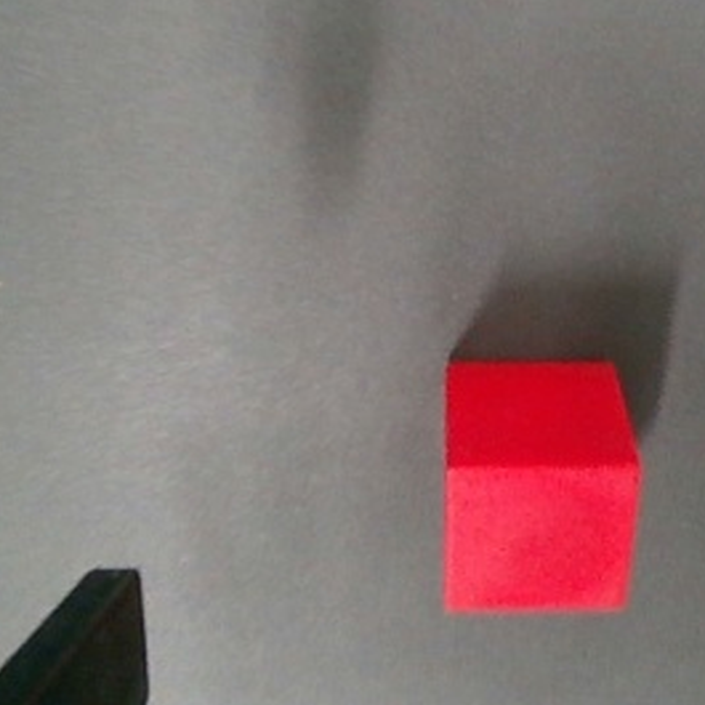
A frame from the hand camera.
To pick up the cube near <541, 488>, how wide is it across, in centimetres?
The real-world width of the cube near <541, 488> is close to 3.4 centimetres.
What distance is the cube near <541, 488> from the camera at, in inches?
From the viewpoint of this photo, the cube near <541, 488> is 7.1 inches away.
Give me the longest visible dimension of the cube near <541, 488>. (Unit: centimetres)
Measured along its longest side, the cube near <541, 488> is about 5.0 centimetres.
